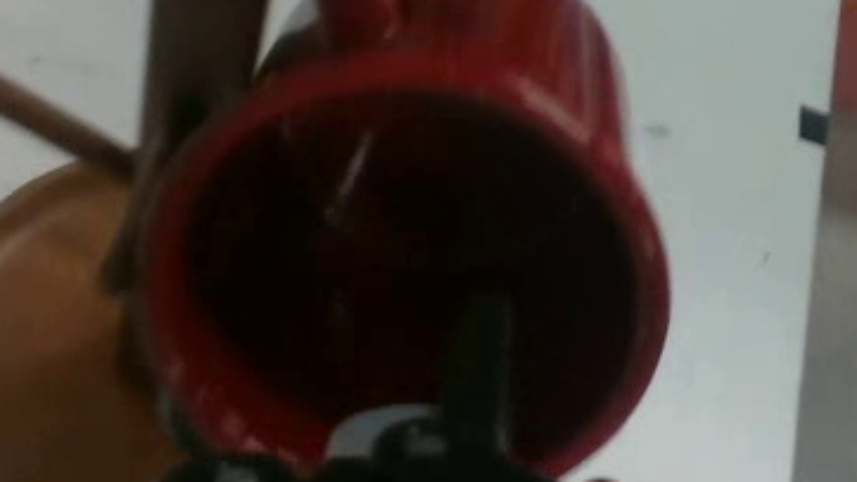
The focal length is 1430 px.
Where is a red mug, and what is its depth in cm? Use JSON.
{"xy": [421, 165], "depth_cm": 34.9}
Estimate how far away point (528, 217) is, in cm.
34.6
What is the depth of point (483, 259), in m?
0.355
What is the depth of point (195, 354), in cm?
27.8
